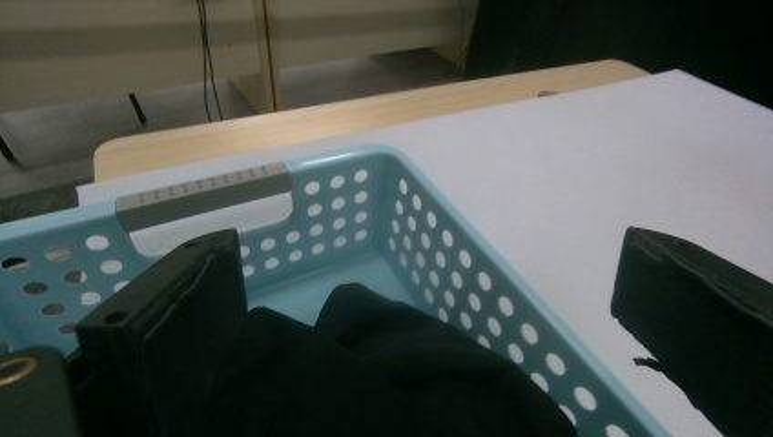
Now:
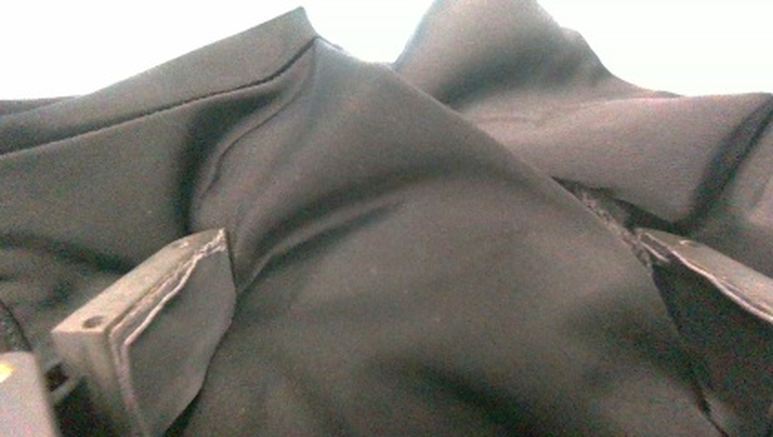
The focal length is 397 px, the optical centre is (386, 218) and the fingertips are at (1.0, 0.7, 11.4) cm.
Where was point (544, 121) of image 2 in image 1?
[401, 347]
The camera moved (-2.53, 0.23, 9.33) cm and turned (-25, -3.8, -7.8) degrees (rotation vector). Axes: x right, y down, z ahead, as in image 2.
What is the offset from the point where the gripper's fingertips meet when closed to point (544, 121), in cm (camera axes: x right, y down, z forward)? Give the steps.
In image 1: (401, 347)
Lens distortion: small
Corrected for the turn = (401, 347) rotated by (25, 3.8, 7.8) degrees = (421, 172)
Shift in x = 421 - 544 = -123 px
Pixels from centre = 421 - 386 = 35 px
Depth = (focal length * move right - pixels from centre * move ahead) / shift = (397 * (-2.53) - 35 * 9.33) / (-123) = (-1004.41 - 326.55) / (-123) = -1330.96 / (-123) = 10.8 cm
Right of the camera = (x - centre x) * depth / focal length = (544 - 386) * 10.8 / 397 = 4.3 cm
Down from the camera = (y - centre y) * depth / focal length = (121 - 218) * 10.8 / 397 = -2.6 cm
From the fingertips = (right, down, depth) - fingertips = (4.3, -2.6, 10.8) - (1.0, 0.7, 11.4) = (3.3, -3.3, -0.6) cm
If I closed now, would that point be between the fingertips? no
